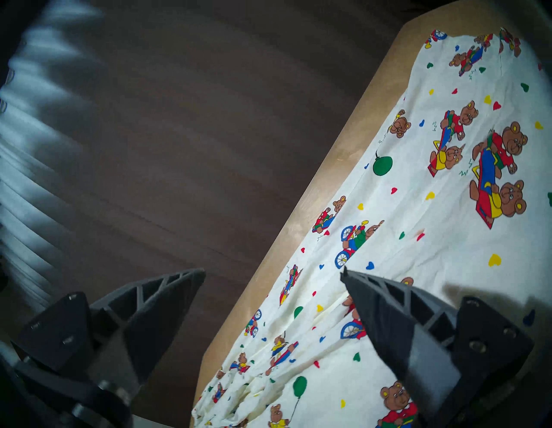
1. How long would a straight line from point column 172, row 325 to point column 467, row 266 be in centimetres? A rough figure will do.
18 cm
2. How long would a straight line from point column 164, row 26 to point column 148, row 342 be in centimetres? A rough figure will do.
115 cm
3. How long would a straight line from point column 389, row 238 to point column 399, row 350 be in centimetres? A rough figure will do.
16 cm
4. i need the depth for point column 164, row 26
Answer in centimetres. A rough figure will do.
73 cm
